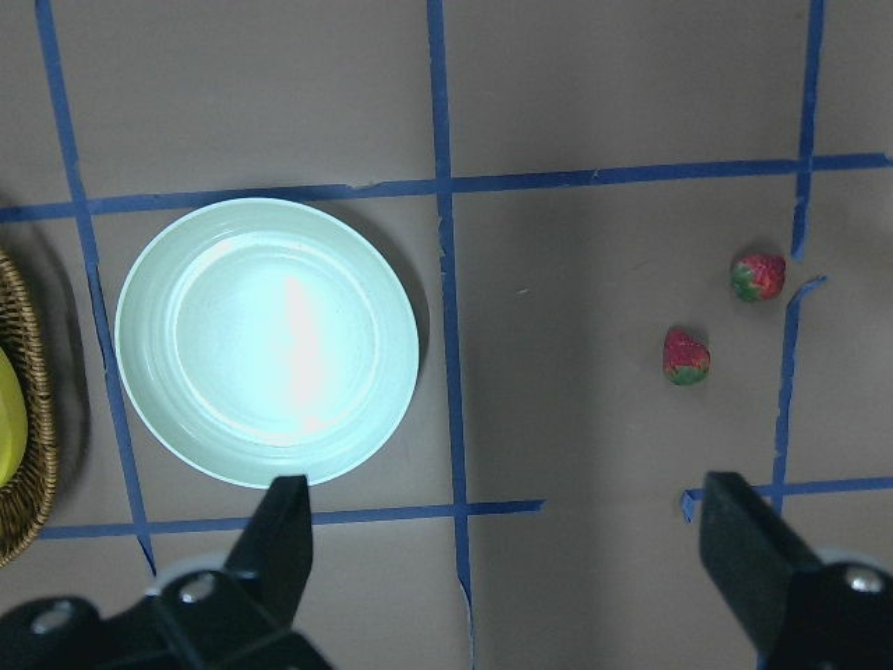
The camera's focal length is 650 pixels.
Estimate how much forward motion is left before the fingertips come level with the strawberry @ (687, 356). 0.279m
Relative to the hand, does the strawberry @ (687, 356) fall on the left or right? right
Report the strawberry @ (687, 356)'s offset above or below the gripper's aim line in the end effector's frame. 0.035m down
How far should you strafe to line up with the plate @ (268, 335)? 0.147m left
